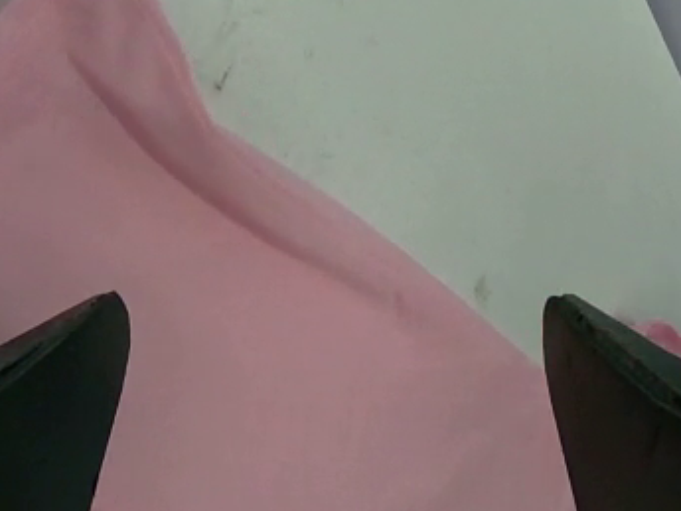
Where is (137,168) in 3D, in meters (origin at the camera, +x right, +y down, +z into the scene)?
(-0.070, -0.030, 0.268)

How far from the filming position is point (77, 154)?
0.25 m

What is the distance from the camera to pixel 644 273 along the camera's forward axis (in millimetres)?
547

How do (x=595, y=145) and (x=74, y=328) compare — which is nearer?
(x=74, y=328)

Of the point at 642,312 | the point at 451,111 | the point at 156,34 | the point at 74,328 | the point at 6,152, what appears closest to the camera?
the point at 74,328

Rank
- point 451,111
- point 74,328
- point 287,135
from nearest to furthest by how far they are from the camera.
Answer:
point 74,328 < point 287,135 < point 451,111

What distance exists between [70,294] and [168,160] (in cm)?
5.7

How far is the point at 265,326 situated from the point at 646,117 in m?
0.35

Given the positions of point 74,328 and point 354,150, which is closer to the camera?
point 74,328

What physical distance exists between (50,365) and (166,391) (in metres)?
0.17

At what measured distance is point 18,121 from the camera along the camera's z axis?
0.24 m

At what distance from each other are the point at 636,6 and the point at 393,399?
1.058 feet

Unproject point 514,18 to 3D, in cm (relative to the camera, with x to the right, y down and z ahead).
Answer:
(9.4, -12.8, 41.2)

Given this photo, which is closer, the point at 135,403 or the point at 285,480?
the point at 135,403

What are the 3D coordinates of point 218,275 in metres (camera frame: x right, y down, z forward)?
(-0.046, 0.007, 0.296)

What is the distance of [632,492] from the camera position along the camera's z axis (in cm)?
10.2

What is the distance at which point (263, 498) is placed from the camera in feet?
1.05

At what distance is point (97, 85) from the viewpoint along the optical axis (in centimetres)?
25.3

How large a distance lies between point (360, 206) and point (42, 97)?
147 mm

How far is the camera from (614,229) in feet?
1.68

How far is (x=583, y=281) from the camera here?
489 mm

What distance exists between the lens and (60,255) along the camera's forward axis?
25.3 centimetres

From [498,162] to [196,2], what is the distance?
0.20 m
